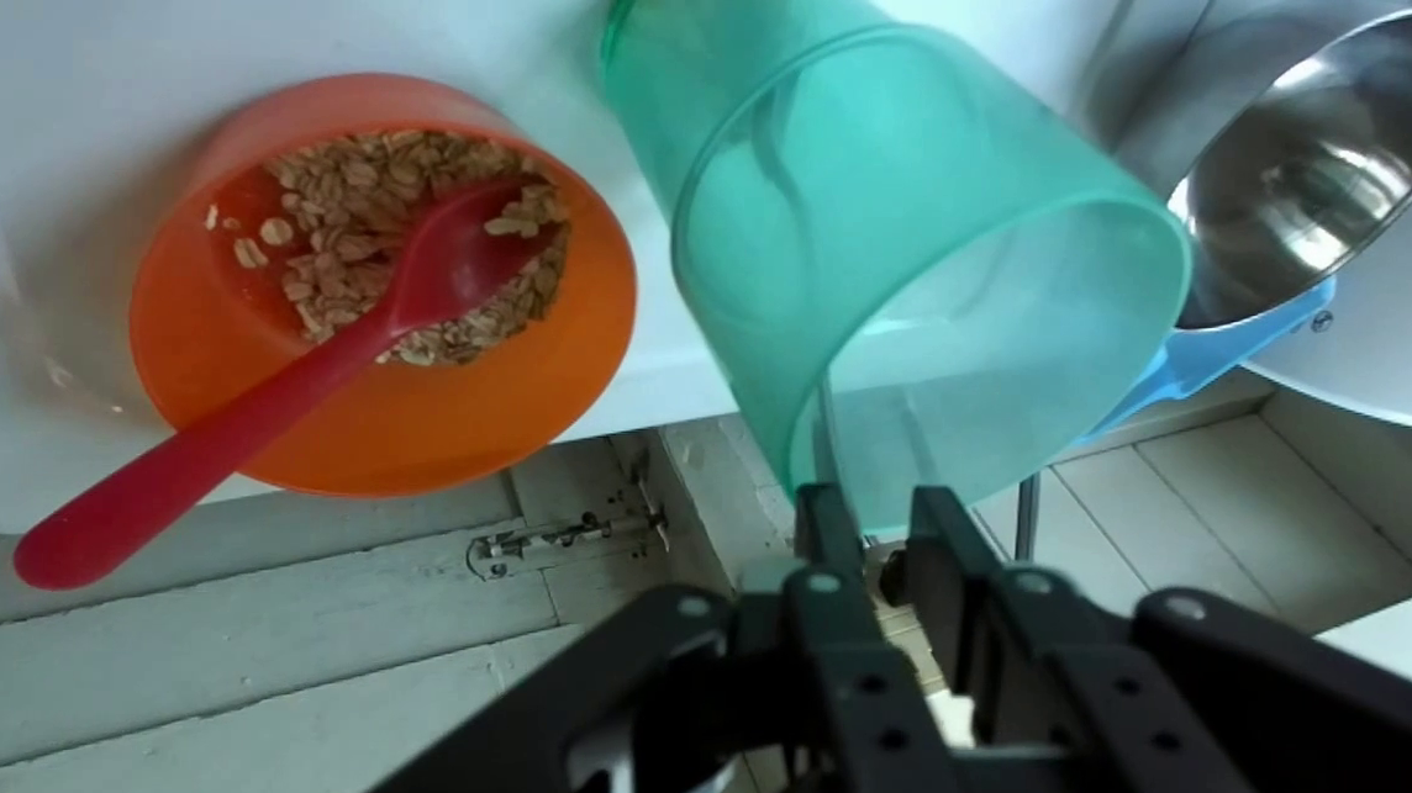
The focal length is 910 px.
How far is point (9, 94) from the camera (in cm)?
19.6
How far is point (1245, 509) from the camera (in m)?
0.684
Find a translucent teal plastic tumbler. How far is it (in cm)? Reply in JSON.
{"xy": [901, 228], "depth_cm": 14.4}
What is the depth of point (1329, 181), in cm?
31.5
